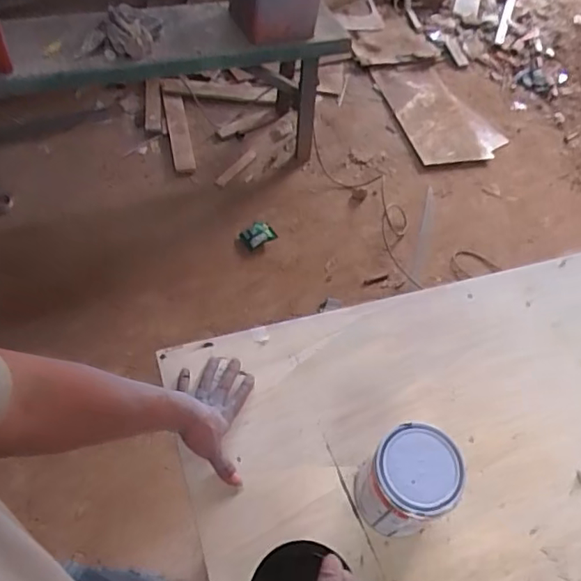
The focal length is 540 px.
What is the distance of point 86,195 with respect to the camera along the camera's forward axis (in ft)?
7.081

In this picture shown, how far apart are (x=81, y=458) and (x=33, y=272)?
0.721m

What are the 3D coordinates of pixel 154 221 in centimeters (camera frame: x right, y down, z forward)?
(-49.9, -25.2, 199.1)

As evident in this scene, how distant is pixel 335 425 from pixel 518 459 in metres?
0.265

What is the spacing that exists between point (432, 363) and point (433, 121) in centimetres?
183.4

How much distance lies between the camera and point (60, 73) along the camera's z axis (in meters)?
1.556

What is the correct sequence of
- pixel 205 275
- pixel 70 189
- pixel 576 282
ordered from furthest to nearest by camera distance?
pixel 70 189 → pixel 205 275 → pixel 576 282

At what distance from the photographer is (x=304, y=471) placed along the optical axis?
72.8 cm

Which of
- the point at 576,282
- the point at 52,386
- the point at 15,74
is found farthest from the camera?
the point at 15,74

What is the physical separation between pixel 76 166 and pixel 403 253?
131.0 centimetres

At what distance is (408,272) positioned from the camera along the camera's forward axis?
1.993m

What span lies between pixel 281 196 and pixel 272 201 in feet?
0.263

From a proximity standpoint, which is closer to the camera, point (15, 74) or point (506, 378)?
point (506, 378)

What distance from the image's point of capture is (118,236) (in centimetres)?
196.8

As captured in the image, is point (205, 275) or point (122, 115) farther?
point (122, 115)

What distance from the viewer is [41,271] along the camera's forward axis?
1.878 meters

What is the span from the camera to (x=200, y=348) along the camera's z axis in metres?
0.812

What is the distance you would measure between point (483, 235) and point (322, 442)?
4.973ft

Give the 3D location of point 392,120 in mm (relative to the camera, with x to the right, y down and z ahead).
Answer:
(450, -748, 2395)

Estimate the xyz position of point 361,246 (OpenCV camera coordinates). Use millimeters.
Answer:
(260, -161, 1979)

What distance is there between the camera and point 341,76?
2613mm

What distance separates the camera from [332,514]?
70.1 centimetres
